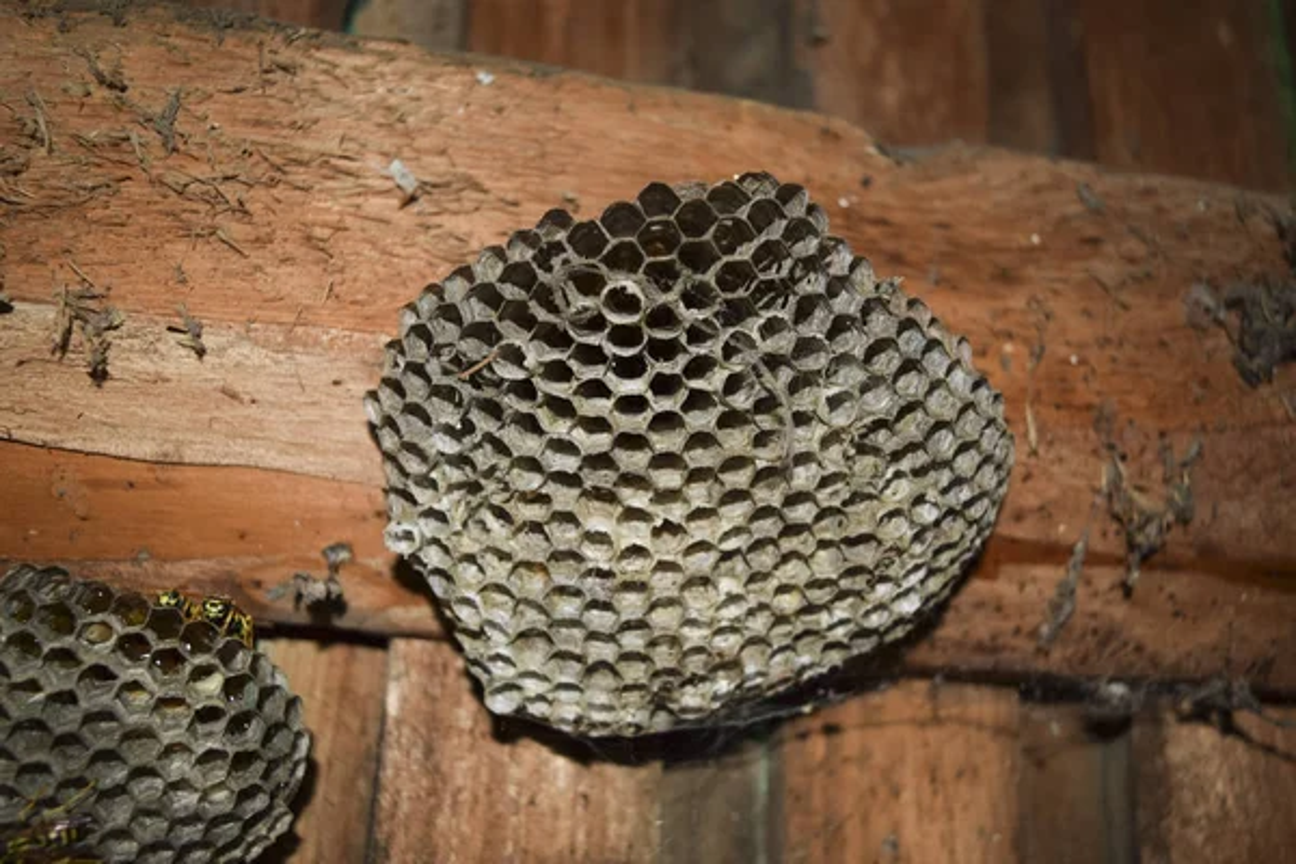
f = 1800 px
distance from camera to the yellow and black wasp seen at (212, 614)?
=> approx. 23.9 centimetres
